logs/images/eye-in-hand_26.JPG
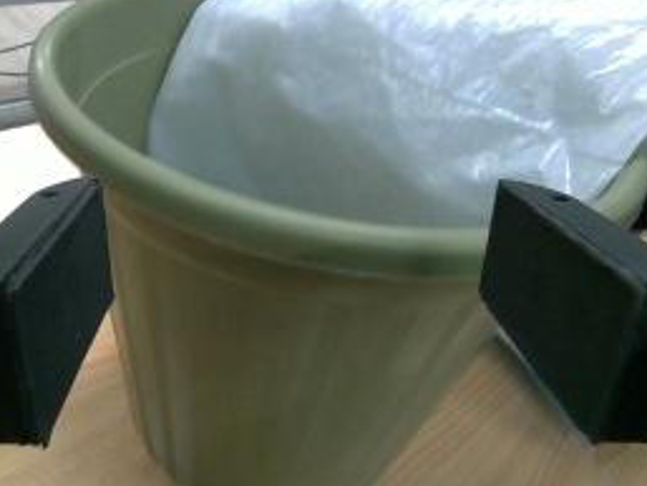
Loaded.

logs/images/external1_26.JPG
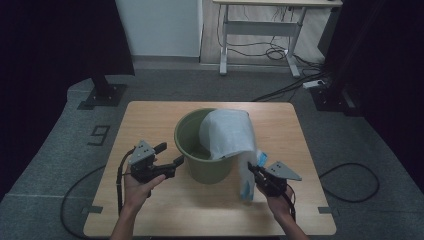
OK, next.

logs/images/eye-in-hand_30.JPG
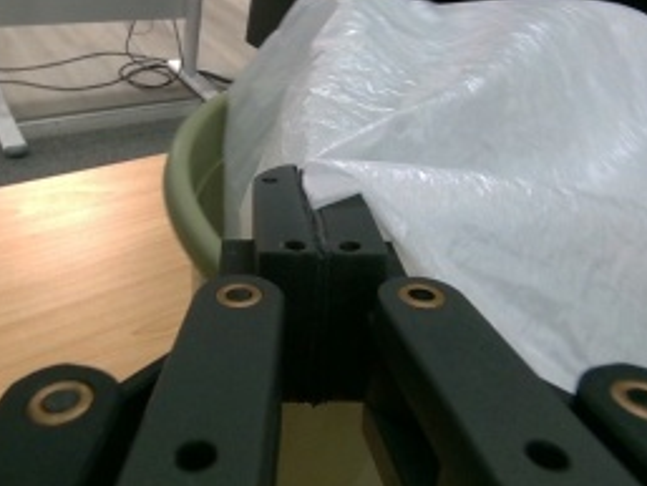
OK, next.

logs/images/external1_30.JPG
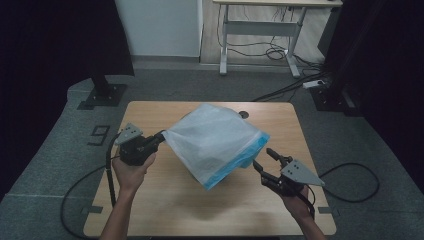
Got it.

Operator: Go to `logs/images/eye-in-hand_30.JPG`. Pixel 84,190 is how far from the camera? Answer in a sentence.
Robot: The depth at pixel 84,190 is 49.0 cm.
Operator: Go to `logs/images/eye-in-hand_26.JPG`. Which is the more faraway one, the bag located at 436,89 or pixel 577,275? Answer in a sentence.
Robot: Of the pair the bag located at 436,89 and pixel 577,275, the one farther out is the bag located at 436,89.
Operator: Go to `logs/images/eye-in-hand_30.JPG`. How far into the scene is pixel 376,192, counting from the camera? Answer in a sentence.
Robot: Pixel 376,192 is at a depth of 12.0 cm.
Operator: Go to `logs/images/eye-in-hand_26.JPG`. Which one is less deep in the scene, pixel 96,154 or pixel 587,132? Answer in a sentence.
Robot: Weighing pixel 96,154 against pixel 587,132 for camera distance, the nearer is pixel 96,154.
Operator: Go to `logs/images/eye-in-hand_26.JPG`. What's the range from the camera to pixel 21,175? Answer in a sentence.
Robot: Relative to the camera, pixel 21,175 sits at a depth of 42.7 cm.
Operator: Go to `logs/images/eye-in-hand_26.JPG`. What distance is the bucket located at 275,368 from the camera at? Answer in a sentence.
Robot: The bucket located at 275,368 appears at a camera distance of 17.6 cm.
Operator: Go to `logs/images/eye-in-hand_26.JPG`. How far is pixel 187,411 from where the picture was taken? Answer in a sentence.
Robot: The camera sees pixel 187,411 at a depth of 21.5 cm.
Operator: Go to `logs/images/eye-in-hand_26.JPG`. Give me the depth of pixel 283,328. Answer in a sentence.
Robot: Looking through the camera, pixel 283,328 is about 16.0 cm away.
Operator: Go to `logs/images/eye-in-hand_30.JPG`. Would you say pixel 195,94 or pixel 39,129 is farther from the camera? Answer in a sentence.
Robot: Of pixel 195,94 and pixel 39,129, the camera is farther from pixel 195,94.
